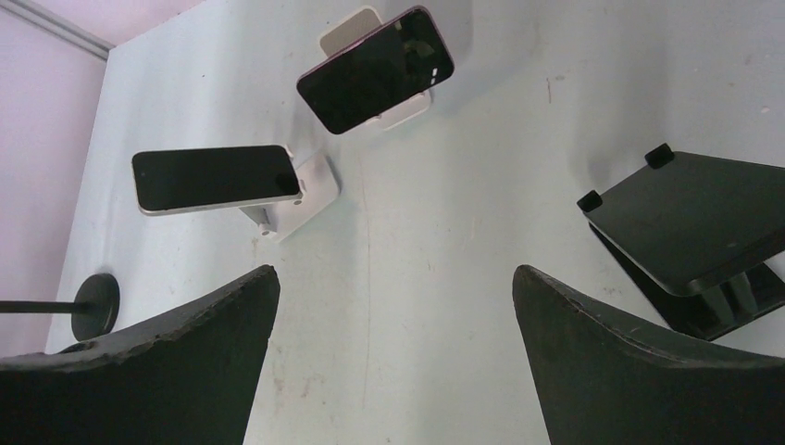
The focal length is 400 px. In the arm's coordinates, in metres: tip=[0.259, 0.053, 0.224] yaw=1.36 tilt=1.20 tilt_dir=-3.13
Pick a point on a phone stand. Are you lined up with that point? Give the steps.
Phone stand: at (281, 217)
Where the gripper would land, going straight down: (524, 302)
Offset right in the image: about -0.271 m
Offset up in the image: about 0.108 m
Image right, in the arm's axes = (cos(yaw), sin(yaw)) = (cos(1.36), sin(1.36)) = (0.209, 0.978)
Image up, in the arm's axes = (-sin(yaw), cos(yaw)) = (-0.978, 0.209)
Move = offset right * image right + offset up * image up = -0.271 * (0.209, 0.978) + 0.108 * (-0.978, 0.209) = (-0.162, -0.242) m
Goal = tip + move = (0.259, 0.053) + (-0.162, -0.242) = (0.097, -0.189) m
Distance to move = sqrt((-0.162)^2 + (-0.242)^2) = 0.291 m
Lined up (within 0.02 m)? 0.291 >= 0.02, so no
